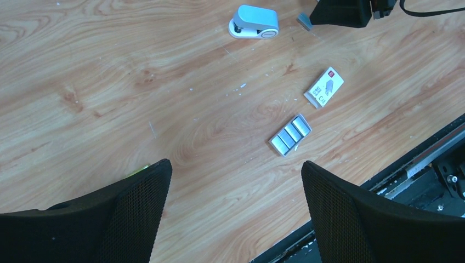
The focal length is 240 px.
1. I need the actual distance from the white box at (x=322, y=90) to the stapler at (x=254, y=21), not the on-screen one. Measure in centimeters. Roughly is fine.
Approximately 13 centimeters.
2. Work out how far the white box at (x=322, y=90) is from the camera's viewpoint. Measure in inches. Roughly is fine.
It's about 13 inches away.
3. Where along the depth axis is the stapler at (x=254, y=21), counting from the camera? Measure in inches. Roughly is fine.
I'd say 12 inches.
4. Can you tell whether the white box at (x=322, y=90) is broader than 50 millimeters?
No
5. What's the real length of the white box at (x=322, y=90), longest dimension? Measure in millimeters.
Roughly 58 millimeters.
